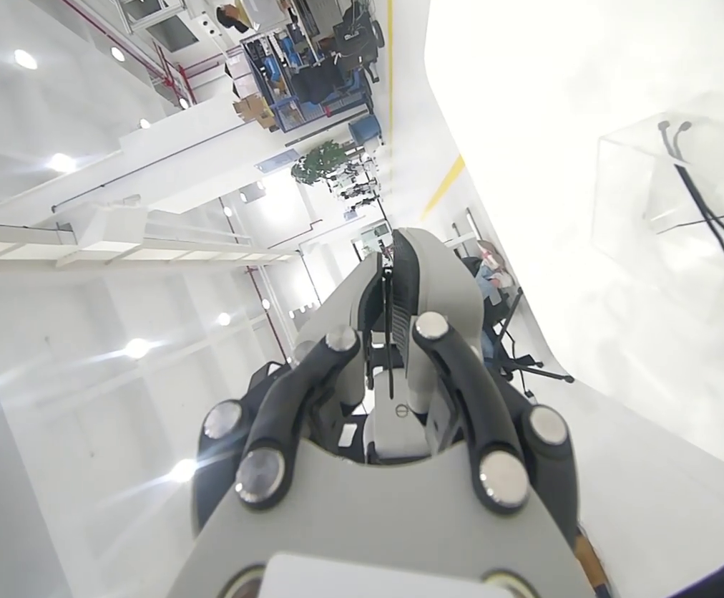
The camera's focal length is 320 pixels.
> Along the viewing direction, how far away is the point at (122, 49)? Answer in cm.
493.7 centimetres
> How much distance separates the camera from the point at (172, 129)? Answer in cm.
449.7 centimetres
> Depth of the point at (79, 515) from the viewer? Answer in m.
3.862 metres
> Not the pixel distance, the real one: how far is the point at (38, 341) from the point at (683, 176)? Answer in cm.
540.5 centimetres
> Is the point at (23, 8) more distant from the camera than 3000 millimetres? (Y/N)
Y
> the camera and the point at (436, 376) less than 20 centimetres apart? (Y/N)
Y
